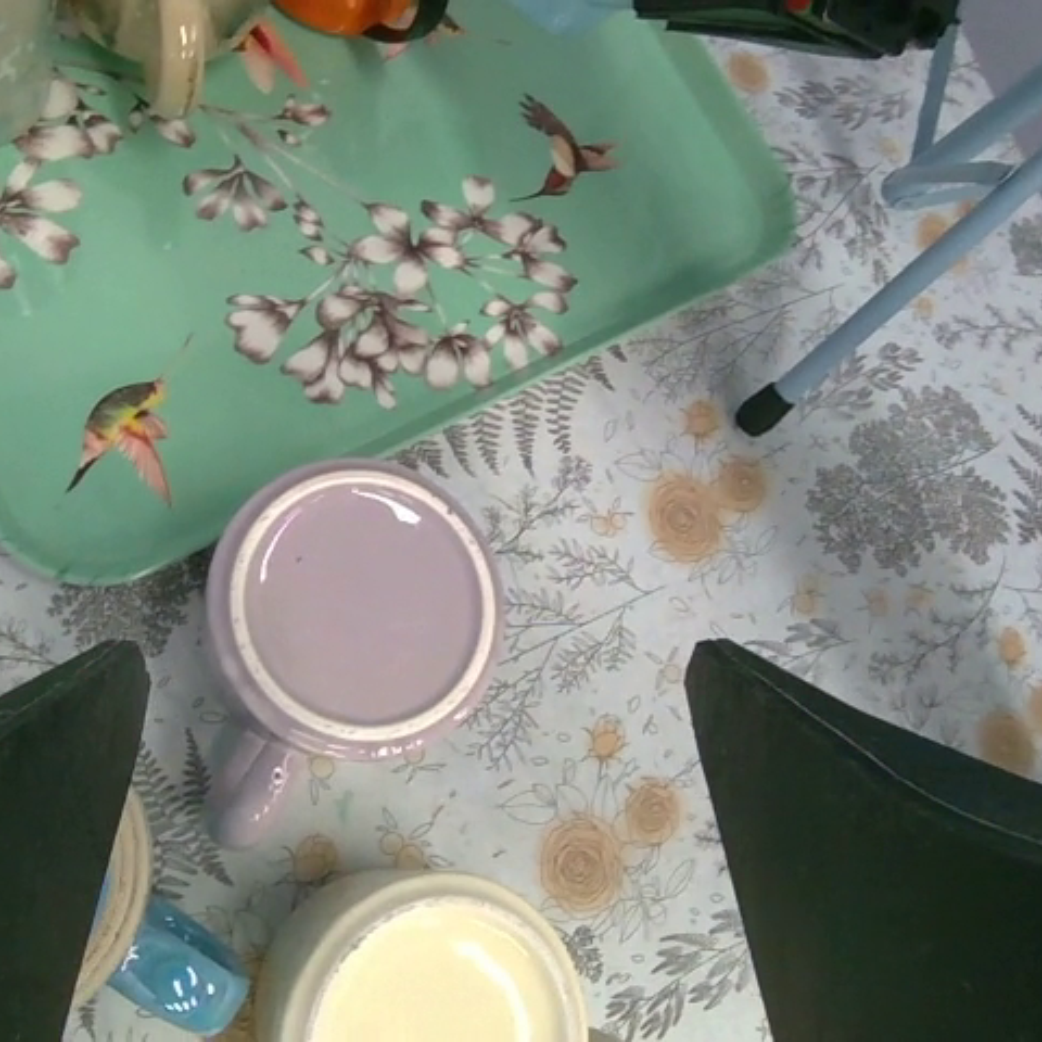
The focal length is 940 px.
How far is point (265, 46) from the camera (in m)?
0.443
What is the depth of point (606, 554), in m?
0.442
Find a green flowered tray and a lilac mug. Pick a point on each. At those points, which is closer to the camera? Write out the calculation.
Green flowered tray: at (287, 233), depth ≈ 42.3 cm
Lilac mug: at (352, 569), depth ≈ 31.3 cm
Compare the depths: 31.3 < 42.3
Answer: lilac mug
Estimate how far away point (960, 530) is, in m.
0.522
